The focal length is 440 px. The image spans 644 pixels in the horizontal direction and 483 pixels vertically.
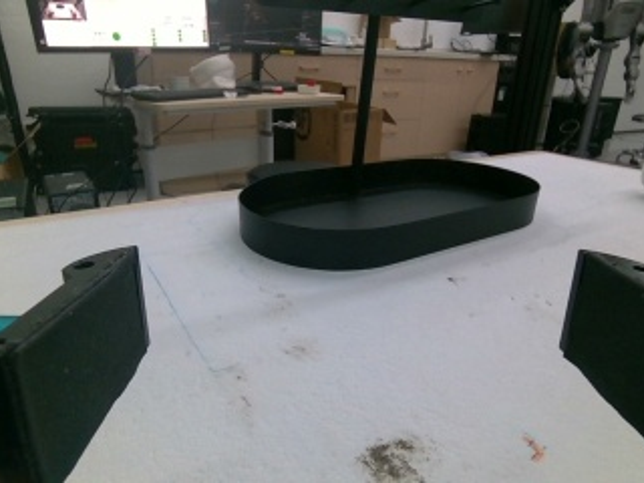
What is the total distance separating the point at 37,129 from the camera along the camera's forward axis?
7.677ft

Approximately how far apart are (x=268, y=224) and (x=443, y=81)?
311.4cm

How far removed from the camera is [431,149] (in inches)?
128.37

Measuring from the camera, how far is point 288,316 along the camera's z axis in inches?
9.68

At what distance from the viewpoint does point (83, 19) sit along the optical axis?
1.39 m

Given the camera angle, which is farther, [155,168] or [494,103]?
[494,103]

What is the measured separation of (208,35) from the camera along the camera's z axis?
167.3 centimetres

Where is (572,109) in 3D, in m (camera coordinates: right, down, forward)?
(1.970, -1.038, 3.468)

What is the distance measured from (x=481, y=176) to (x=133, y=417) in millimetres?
425

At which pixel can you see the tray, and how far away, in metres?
[387, 212], 0.419 metres

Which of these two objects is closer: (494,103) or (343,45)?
(343,45)

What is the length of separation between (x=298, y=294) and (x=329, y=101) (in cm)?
154.1

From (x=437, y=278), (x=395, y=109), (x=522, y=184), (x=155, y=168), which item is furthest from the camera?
(x=395, y=109)

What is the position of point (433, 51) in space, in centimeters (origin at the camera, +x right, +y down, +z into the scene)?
(75.3, -128.5, 296.1)

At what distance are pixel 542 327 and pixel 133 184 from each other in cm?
277.3

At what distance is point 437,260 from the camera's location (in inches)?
12.67

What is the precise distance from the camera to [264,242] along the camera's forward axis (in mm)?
311

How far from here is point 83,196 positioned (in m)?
1.51
